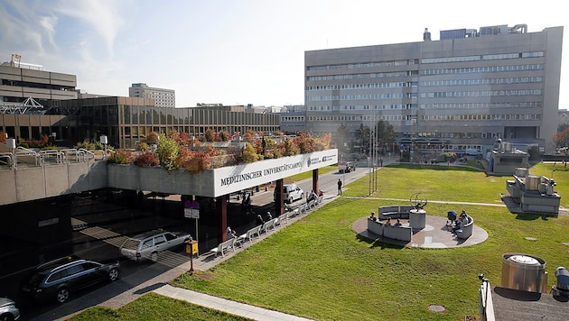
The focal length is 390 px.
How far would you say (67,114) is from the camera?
38.3 metres

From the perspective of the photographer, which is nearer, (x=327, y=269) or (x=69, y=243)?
(x=327, y=269)

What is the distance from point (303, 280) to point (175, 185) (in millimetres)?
7798

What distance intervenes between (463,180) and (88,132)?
41.1 m

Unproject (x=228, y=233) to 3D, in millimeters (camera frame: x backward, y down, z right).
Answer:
(-21250, 3920, -2995)

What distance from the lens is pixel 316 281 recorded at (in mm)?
16219

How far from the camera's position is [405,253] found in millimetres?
19234

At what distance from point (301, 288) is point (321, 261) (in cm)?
336

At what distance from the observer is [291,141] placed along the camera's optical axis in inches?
1072

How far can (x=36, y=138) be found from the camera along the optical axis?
1305 inches

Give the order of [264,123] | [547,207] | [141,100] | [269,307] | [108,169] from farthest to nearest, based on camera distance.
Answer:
1. [264,123]
2. [141,100]
3. [547,207]
4. [108,169]
5. [269,307]

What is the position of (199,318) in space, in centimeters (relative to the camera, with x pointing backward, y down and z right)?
(-1291, 519, -280)

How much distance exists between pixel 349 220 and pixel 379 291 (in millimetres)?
11316

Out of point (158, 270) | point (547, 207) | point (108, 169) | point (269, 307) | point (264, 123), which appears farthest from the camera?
point (264, 123)

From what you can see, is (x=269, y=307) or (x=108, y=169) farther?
(x=108, y=169)

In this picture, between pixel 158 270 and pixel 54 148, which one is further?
pixel 54 148

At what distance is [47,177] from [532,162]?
246 ft

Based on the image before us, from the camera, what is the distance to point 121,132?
1379 inches

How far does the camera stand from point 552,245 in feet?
67.3

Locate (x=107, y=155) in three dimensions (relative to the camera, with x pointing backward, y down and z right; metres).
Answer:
(-20.83, -0.26, -9.33)

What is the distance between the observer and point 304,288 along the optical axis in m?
15.5

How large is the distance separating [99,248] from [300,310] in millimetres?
12484

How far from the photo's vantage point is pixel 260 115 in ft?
195
